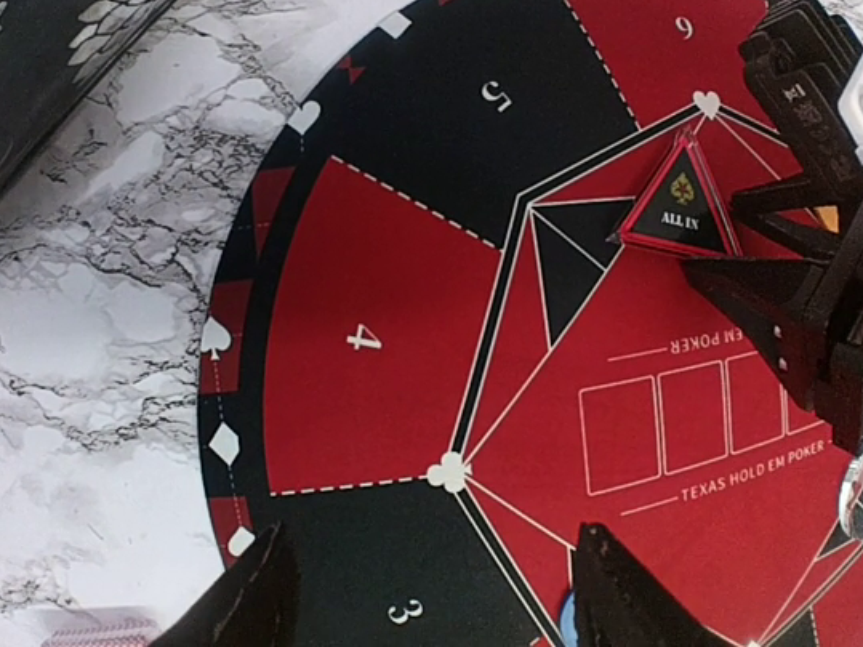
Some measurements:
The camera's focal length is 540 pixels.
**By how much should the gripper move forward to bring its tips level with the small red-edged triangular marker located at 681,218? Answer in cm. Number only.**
14.8

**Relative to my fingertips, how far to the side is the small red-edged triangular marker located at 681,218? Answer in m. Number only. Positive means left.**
-0.109

